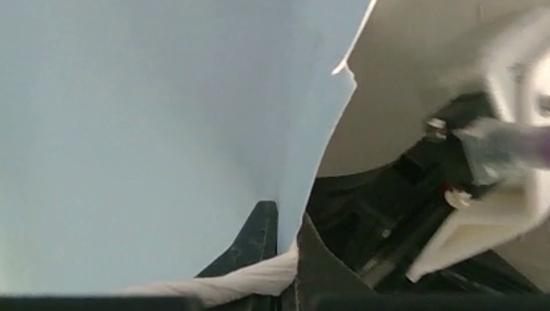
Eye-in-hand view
Behind point (534, 213), at a greater camera distance, sits point (204, 250), by 0.02 meters.
Measured from the camera, point (418, 168) is 0.19 meters away.
Compared with point (240, 262), point (104, 91) is farther from the lens by 0.08 meters.
